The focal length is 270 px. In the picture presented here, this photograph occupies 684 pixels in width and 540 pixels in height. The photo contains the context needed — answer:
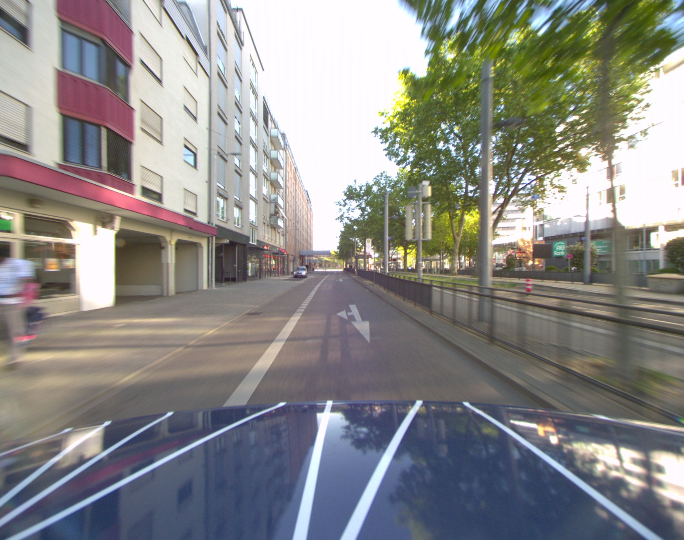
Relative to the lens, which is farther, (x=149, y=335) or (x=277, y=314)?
(x=277, y=314)

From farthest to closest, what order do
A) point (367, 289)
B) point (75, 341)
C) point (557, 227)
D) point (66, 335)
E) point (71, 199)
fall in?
point (557, 227) > point (367, 289) > point (71, 199) > point (66, 335) > point (75, 341)

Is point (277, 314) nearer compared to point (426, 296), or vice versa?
point (426, 296)

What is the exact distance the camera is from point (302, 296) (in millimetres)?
14194

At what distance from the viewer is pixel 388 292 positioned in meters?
13.0

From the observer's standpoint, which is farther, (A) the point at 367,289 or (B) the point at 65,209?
(A) the point at 367,289

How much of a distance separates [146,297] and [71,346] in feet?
28.3

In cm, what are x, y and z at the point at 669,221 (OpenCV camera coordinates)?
(3868, -574, 3318)

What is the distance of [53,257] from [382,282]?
13678mm

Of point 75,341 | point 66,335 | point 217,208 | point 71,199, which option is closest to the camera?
point 75,341

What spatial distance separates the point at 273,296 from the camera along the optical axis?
46.5 ft

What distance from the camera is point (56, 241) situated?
8826mm

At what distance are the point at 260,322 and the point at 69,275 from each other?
638 centimetres

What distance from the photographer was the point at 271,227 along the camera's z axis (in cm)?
3403

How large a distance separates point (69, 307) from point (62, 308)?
19 centimetres

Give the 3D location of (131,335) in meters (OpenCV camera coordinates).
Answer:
(-5.03, 1.57, 6.12)

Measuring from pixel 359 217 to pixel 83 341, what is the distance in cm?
2575

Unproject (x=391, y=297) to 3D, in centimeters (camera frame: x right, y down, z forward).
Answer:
(218, 121, 1196)

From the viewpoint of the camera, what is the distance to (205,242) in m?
16.2

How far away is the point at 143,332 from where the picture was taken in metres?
6.44

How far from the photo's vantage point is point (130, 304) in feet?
34.0

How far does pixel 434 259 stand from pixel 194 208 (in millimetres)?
41566

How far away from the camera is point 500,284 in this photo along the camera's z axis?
67.0ft
